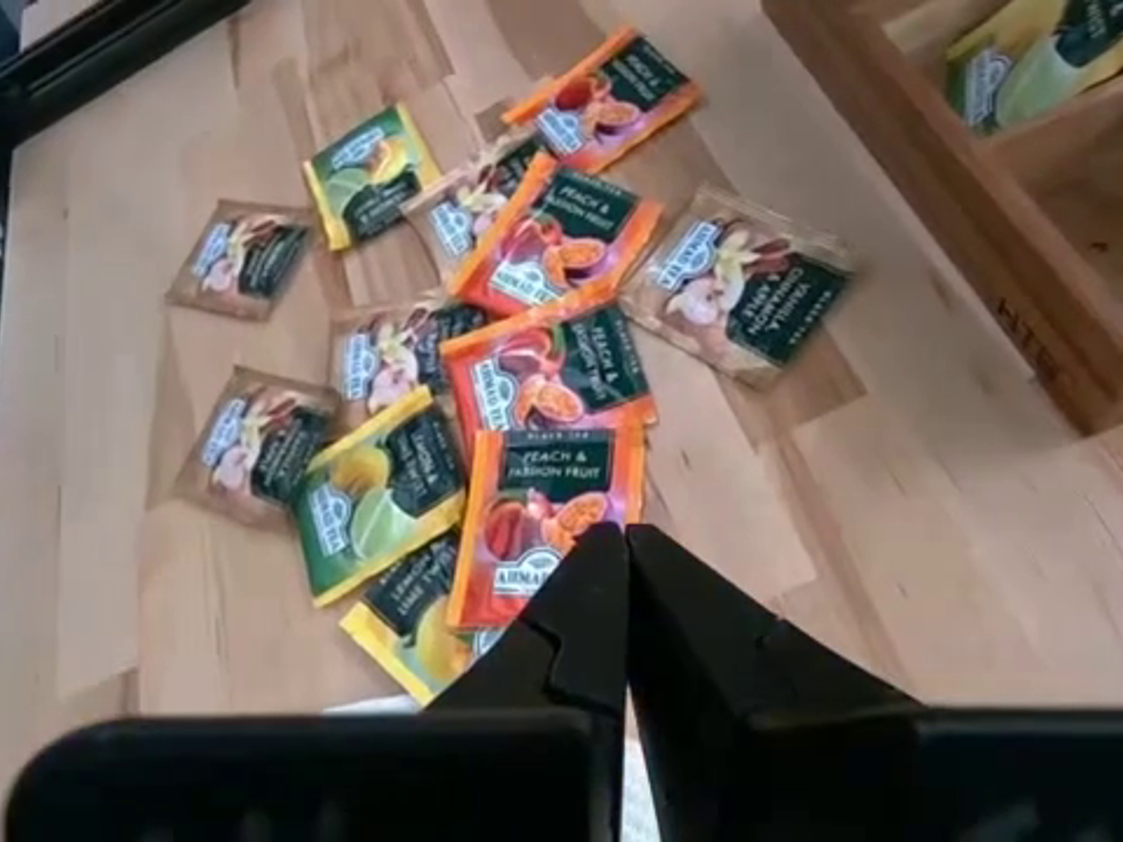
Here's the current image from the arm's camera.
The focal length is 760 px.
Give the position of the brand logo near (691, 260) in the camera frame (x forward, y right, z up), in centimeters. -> (30.1, 5.2, 6.4)
